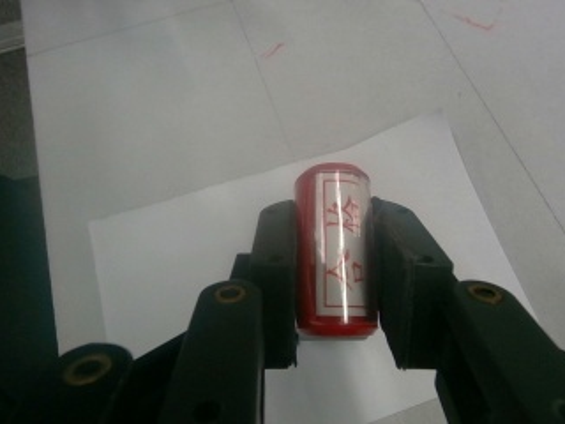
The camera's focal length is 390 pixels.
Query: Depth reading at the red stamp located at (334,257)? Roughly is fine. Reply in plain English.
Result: 3 inches, roughly.
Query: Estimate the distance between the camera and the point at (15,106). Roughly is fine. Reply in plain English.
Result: Roughly 39 inches.
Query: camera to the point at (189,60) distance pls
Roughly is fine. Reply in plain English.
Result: I'd estimate 7 inches.
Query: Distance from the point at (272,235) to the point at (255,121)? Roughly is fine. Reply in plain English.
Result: Roughly 4 inches in a straight line.
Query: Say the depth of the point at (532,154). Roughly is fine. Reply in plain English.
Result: Maybe 6 inches.
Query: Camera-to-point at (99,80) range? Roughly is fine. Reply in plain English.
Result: Looks like 7 inches.
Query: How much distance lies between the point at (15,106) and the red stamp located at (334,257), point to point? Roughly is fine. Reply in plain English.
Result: It comes to 46 inches.
